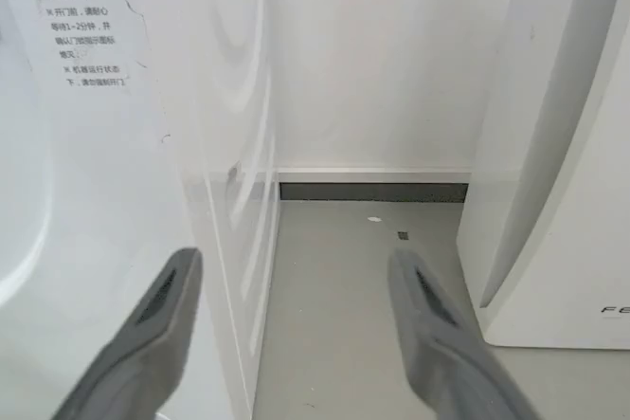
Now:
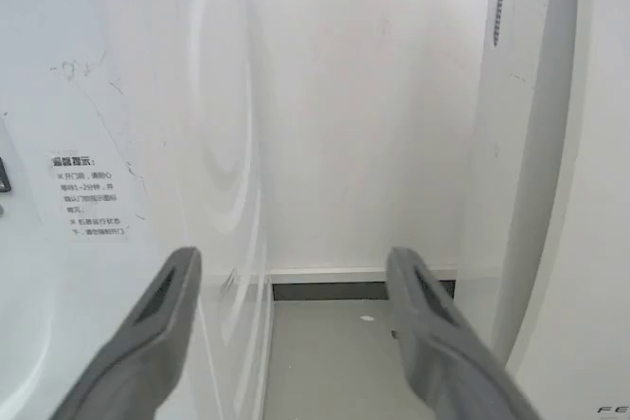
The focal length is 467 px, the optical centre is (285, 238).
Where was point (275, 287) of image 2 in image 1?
[282, 186]
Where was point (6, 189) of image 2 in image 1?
out of view
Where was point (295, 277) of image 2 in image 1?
[303, 176]
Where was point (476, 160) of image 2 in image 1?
[506, 47]
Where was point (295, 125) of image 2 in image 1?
[309, 7]
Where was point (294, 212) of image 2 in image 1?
[304, 107]
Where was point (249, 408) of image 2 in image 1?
[255, 298]
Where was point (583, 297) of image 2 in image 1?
[606, 193]
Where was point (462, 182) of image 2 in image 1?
[486, 78]
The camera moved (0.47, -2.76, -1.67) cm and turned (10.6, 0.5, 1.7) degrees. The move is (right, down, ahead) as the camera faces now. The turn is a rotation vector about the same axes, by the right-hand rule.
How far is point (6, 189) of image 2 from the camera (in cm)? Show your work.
Same point in image 1: out of view, so can't triangulate
Depth ≈ 26.9 cm
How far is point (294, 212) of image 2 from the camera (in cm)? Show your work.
Same point in image 1: (304, 107)
Lens distortion: small
Corrected for the turn = (304, 107) rotated by (-10.6, -0.5, -1.7) degrees = (297, 196)
Parallax in y = 196 − 212 = -16 px
Pixels from centre = 196 − 238 = -42 px
Depth = (focal length × move down − pixels from centre × move ahead) ÷ parallax = (467 × (-2.76) − (-42) × (-1.67)) ÷ (-16) = (-1288.92 − 70.14) ÷ (-16) = -1359.06 ÷ (-16) = 84.9 cm
